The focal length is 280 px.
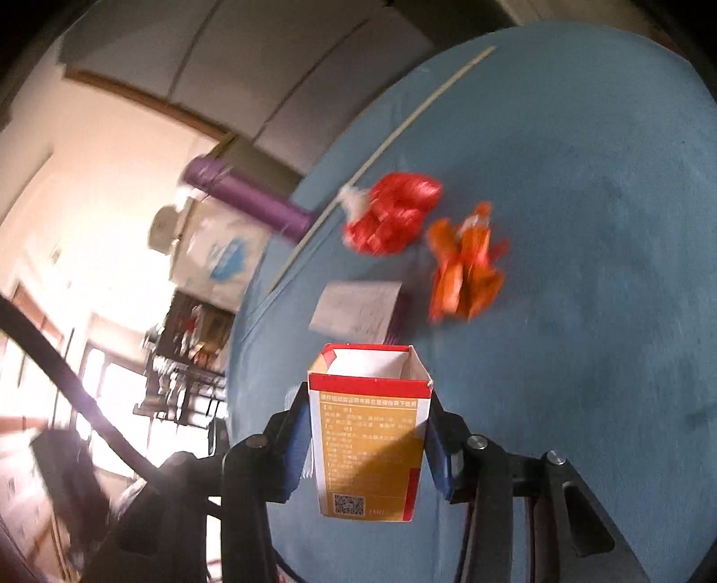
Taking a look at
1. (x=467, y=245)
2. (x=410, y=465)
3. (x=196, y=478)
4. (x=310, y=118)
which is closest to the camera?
(x=196, y=478)

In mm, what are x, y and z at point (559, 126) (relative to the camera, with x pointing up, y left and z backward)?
(157, -165, -144)

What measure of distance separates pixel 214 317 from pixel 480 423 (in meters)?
3.80

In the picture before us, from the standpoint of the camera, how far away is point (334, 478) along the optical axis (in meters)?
0.10

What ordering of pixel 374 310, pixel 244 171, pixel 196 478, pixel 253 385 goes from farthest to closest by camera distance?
pixel 244 171 > pixel 253 385 > pixel 374 310 > pixel 196 478

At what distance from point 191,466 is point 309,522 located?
19.1 centimetres

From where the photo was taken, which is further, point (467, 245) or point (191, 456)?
point (467, 245)

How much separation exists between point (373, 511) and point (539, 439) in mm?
88

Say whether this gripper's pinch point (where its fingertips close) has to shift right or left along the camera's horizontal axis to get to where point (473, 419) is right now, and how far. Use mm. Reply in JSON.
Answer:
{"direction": "right", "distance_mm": 61}

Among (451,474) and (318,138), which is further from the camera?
(318,138)

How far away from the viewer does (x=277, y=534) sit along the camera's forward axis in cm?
21.5

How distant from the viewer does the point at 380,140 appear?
14.67 inches

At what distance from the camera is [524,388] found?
0.403 ft

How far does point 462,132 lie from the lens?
23.4cm

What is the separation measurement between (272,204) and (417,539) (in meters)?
0.46

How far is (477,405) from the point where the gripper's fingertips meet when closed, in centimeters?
6.6

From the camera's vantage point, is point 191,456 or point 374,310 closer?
point 191,456

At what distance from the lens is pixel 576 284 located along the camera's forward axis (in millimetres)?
118

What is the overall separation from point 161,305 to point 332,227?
403.8cm

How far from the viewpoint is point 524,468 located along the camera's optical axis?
64mm

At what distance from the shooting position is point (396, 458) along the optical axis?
9.9 centimetres

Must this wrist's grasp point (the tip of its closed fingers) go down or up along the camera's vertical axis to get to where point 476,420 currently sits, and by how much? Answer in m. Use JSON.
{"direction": "down", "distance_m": 0.022}

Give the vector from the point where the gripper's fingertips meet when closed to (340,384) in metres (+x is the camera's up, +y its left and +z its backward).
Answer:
(0.011, 0.009, 0.030)

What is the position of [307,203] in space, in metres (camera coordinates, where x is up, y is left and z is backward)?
(0.213, 0.104, -0.494)

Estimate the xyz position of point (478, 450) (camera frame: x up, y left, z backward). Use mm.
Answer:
(-41, -35, -70)

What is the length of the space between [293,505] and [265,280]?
1.301 ft

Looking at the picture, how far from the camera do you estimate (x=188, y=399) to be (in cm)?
224.3
